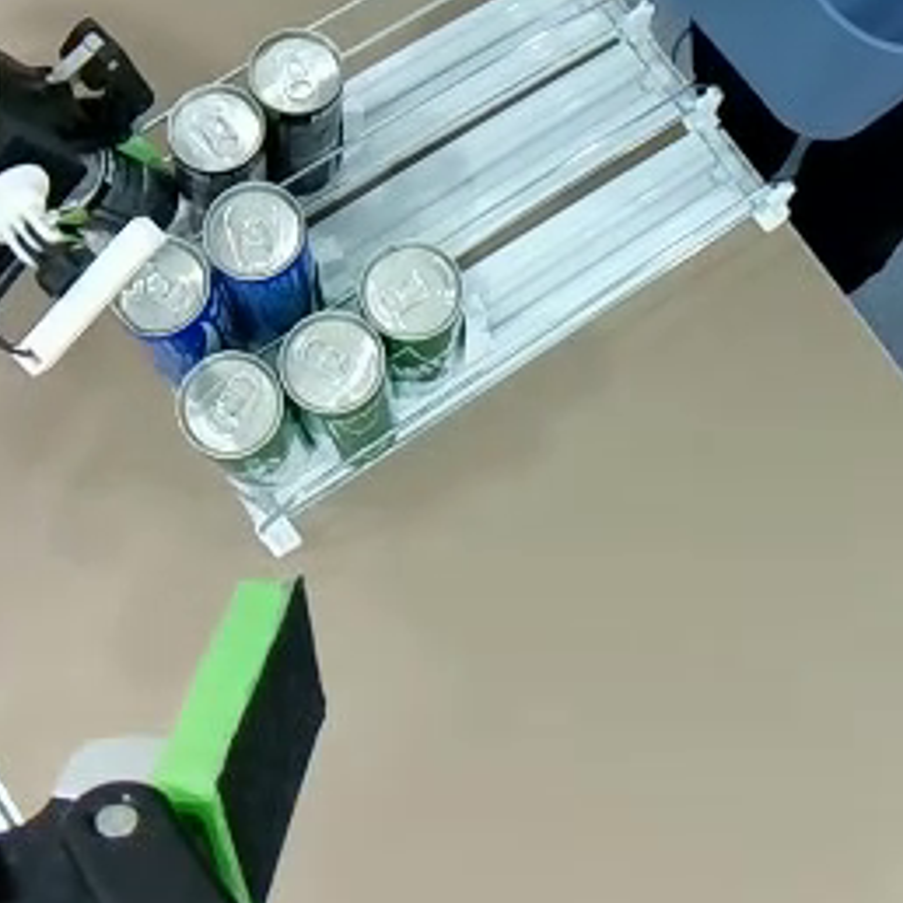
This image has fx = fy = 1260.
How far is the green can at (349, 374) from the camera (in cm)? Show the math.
Actual span ~ 4.9 cm
Edge pixels: (308, 415), (380, 344)
Span in pixels = sqrt((380 - 308)**2 + (415 - 344)**2) = 101 px
Distance from the camera = focal length * actual span / span in pixels = 1260 * 4.9 / 101 = 61.1 cm
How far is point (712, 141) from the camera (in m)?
0.807
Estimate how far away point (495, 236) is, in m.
0.769
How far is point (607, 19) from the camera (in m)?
0.823
